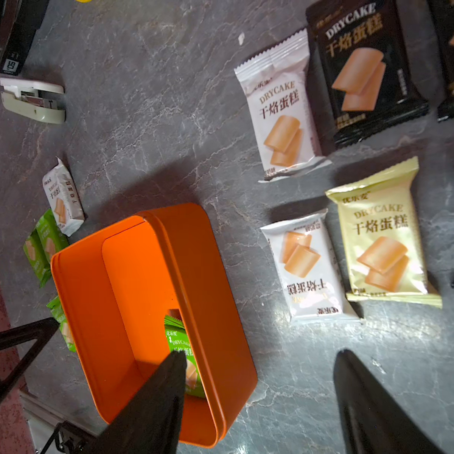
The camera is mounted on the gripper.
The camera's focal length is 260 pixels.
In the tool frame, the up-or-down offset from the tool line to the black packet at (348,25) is 11.7 cm up.
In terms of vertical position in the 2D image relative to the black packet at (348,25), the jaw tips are further down.
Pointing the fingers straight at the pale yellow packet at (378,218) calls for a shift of 7.5 cm to the right and 1.9 cm up.
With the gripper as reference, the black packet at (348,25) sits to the right.
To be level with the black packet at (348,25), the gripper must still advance 11.9 cm.
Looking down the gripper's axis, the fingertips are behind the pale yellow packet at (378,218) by 8.2 cm.
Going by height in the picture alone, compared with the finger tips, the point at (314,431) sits lower.
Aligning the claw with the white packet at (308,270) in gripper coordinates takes 3.7 cm to the right and 2.5 cm down.
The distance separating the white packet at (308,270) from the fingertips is 10.1 cm.
